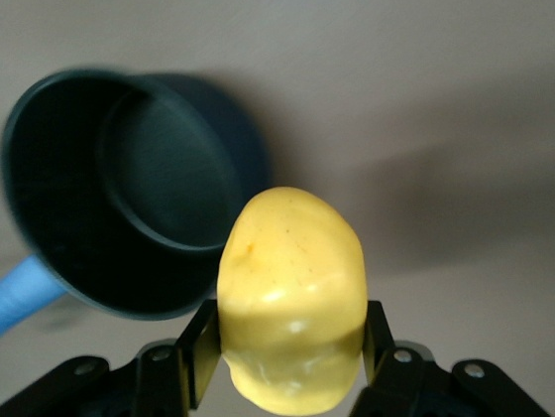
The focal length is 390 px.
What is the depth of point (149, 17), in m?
0.293
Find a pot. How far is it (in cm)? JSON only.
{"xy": [118, 199], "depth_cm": 34.4}
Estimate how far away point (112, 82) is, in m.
0.282
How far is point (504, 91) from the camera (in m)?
0.257
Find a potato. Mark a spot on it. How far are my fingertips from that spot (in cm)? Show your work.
Where the fingertips would meet: pixel (294, 320), depth ≈ 16.4 cm
Potato: pixel (291, 288), depth ≈ 13.0 cm
Ahead = object depth − fingertip depth = 13.0 − 16.4 = -3.4 cm
Right of the fingertips ≈ 0.1 cm
Down from the fingertips ≈ -2.3 cm
Straight-line distance = √(ahead² + right² + down²) = √((-3.4)² + 0.1² + (-2.3)²) = 4.1 cm
